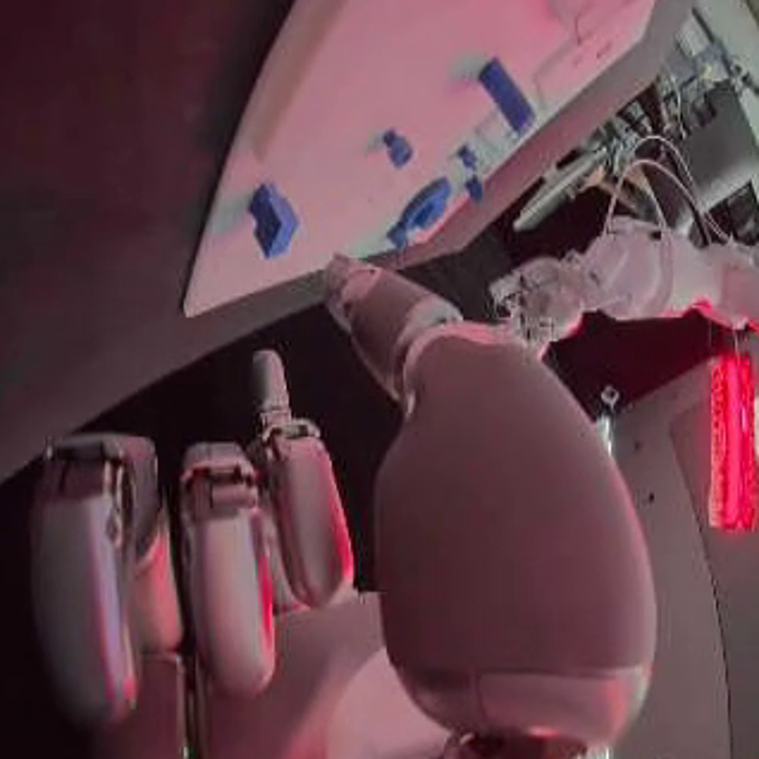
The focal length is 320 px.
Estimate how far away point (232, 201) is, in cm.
14.2
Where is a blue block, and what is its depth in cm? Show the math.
Position in the image: (273, 216)
Edges: (258, 191), (285, 247)
Span in pixels = √((285 - 258)² + (247 - 191)²) = 62 px
Physical span ≈ 2.8 cm
Depth = focal length · physical span / span in pixels = 320 · 2.8 / 62 = 14.5 cm
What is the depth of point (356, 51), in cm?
9.1
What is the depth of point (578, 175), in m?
1.182
